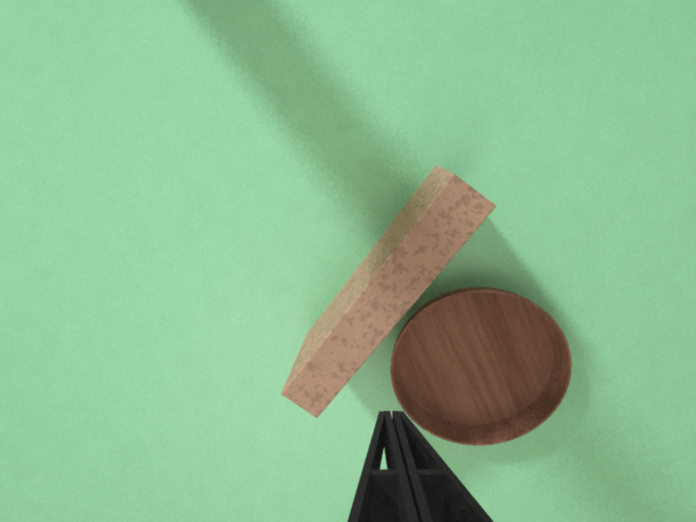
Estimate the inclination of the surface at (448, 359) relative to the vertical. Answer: 90 deg.
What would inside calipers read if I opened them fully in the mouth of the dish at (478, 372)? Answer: 0.12 m.
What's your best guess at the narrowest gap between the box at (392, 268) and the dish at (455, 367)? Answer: 0.02 m.
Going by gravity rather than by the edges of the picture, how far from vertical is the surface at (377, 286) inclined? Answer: 90 deg.
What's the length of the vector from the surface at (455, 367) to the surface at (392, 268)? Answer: 0.13 m.
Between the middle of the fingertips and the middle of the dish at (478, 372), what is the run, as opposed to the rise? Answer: 0.09 m.
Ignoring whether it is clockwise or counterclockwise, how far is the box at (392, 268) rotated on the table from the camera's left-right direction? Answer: 55 deg.
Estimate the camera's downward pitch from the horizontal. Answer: 73 deg.
